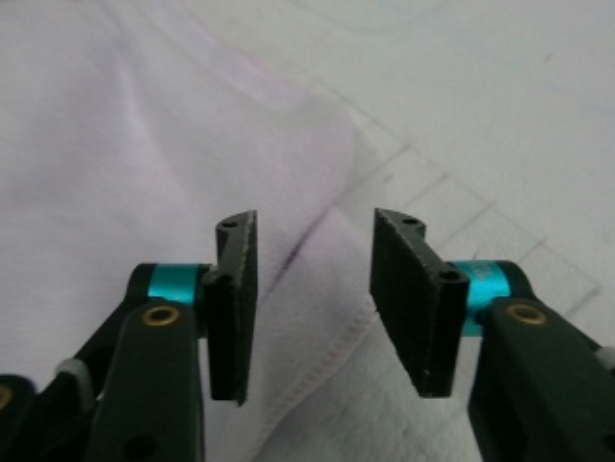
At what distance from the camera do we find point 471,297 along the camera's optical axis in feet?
0.254

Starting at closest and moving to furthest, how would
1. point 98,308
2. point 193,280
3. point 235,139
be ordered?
1. point 193,280
2. point 98,308
3. point 235,139

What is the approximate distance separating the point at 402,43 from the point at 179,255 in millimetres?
140

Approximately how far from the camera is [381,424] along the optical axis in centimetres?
12.0

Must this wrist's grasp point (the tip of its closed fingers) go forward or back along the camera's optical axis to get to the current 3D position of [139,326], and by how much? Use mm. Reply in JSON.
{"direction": "back", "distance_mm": 49}

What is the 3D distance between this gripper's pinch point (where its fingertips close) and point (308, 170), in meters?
0.055

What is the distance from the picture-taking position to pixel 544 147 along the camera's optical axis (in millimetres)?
158

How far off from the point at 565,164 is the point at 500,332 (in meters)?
0.112

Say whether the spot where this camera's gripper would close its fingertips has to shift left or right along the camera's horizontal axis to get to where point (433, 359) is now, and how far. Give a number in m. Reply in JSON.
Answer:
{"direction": "right", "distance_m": 0.024}

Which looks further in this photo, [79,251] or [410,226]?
[79,251]

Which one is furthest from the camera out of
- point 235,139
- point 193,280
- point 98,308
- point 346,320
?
point 235,139

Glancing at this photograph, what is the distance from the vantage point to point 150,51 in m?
0.213

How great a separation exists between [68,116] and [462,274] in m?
0.208

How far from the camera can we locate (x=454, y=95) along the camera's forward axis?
6.95 inches

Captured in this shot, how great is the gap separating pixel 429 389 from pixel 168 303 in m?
0.050

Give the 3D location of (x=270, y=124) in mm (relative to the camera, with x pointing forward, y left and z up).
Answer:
(175, 16, 45)

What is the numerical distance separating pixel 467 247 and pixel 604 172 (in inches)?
2.13

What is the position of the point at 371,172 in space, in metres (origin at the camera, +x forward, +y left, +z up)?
(0.164, -0.024, 0.023)

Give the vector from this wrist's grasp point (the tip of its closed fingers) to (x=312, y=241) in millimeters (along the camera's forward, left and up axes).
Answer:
(26, -2, 5)

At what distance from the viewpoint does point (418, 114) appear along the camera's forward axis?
17.4 cm

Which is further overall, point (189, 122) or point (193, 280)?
point (189, 122)

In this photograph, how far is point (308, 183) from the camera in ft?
0.499

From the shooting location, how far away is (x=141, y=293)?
7.6cm

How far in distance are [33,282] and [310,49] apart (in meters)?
0.164

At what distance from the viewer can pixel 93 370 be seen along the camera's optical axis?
63mm

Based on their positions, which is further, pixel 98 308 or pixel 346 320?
pixel 98 308

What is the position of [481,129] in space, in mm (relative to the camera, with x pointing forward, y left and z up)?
(166, -66, 39)
